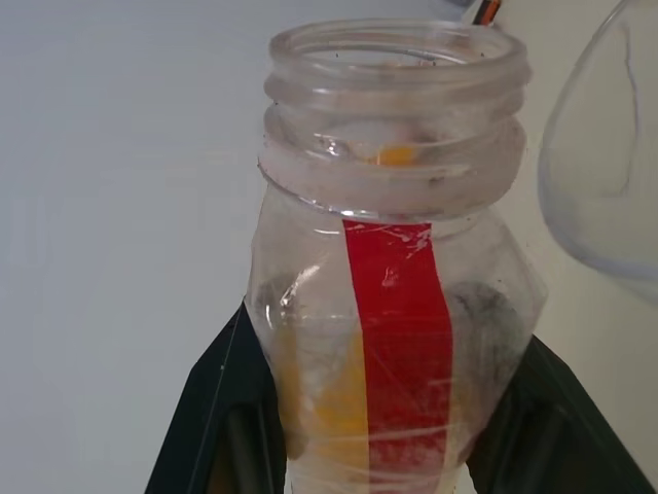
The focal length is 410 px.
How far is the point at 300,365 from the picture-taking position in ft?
0.204

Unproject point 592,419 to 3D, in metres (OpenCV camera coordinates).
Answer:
(0.041, 0.026, 0.063)

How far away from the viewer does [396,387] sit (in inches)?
2.37

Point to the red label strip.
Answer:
[401, 329]

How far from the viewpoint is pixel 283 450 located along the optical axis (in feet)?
0.232

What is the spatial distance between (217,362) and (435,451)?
3.8cm

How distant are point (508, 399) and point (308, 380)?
0.033m

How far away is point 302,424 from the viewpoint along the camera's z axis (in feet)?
0.219

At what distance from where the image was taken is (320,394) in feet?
0.204

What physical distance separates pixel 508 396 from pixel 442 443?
0.013m

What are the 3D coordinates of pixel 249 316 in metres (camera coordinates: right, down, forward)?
(-0.014, 0.012, 0.071)

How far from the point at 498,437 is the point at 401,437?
1.7cm

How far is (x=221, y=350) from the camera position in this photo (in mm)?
67

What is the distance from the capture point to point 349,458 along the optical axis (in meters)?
0.067

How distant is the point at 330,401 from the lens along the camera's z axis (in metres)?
0.062
